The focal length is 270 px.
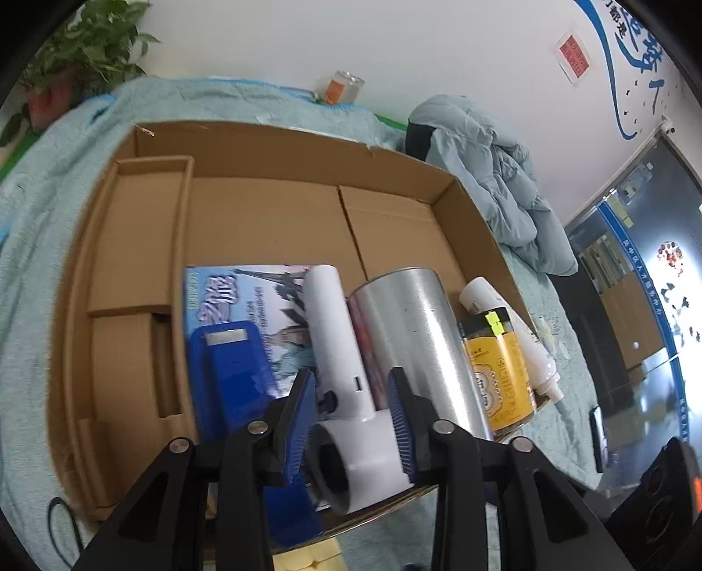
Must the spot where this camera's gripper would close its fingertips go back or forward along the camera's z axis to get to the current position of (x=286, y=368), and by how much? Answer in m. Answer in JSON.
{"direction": "forward", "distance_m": 0.062}

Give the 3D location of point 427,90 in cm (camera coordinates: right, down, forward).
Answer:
(25.9, -73.1, 67.7)

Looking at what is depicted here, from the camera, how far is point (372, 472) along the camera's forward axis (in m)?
0.13

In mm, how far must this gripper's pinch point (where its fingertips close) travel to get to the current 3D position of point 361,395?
43

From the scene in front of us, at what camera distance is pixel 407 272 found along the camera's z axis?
0.713 ft

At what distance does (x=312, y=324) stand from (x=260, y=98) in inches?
24.31

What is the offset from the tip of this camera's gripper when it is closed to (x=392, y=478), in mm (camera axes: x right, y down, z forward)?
(24, 68, 3)

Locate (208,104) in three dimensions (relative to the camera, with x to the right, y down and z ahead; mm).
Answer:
(-316, -442, 408)

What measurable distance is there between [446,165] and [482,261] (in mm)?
217

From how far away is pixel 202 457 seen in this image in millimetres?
63

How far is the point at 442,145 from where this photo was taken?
1.513 feet

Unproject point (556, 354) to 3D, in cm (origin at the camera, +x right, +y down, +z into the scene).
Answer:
(46.2, 11.2, 46.9)

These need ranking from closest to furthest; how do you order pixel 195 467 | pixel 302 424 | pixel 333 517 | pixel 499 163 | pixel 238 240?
pixel 195 467, pixel 302 424, pixel 333 517, pixel 238 240, pixel 499 163

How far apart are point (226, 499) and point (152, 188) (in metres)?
0.26

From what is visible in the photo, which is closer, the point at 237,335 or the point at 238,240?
the point at 237,335

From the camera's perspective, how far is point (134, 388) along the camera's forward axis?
135 mm

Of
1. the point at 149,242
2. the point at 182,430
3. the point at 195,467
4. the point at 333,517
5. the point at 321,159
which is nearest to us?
the point at 195,467

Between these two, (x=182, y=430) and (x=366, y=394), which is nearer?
(x=182, y=430)

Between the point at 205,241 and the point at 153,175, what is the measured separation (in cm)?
9.4

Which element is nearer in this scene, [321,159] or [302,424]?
[302,424]

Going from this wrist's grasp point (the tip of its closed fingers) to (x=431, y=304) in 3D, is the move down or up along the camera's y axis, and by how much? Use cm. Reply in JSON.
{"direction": "up", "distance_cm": 3.5}

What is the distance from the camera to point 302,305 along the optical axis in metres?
0.22

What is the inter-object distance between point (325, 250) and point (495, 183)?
0.42 meters

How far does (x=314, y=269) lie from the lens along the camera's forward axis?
0.688 ft

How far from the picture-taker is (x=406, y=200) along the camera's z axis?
430mm

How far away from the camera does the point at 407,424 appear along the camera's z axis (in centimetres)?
7.9

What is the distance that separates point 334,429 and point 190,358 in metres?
0.10
